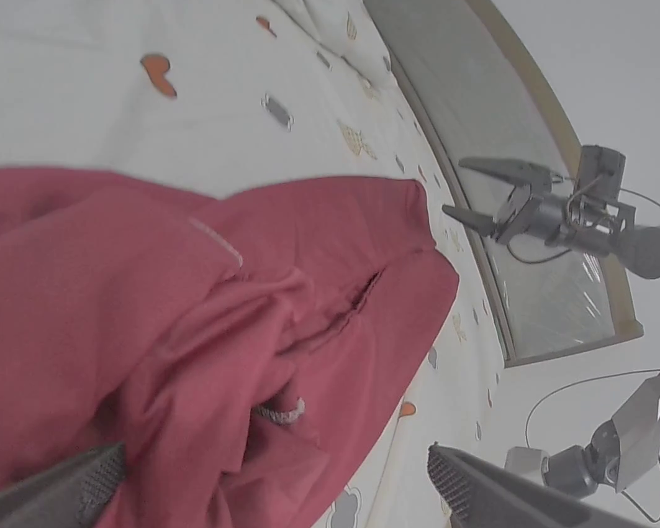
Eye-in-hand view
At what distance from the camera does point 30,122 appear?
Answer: 119 mm.
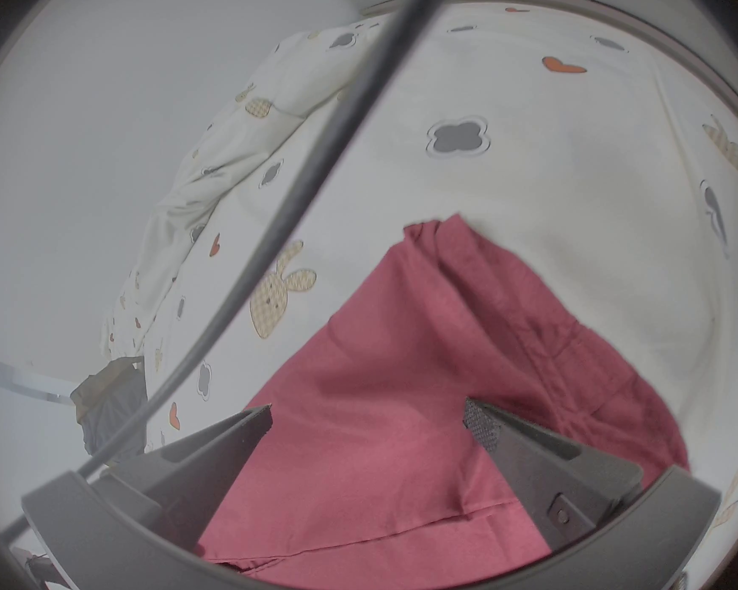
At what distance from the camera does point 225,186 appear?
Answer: 299 mm.
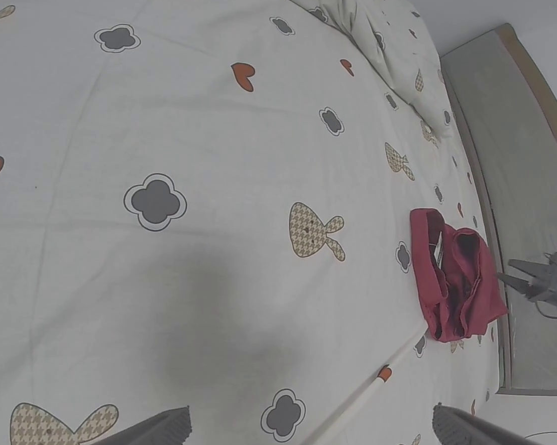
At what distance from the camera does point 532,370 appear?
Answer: 511 mm.
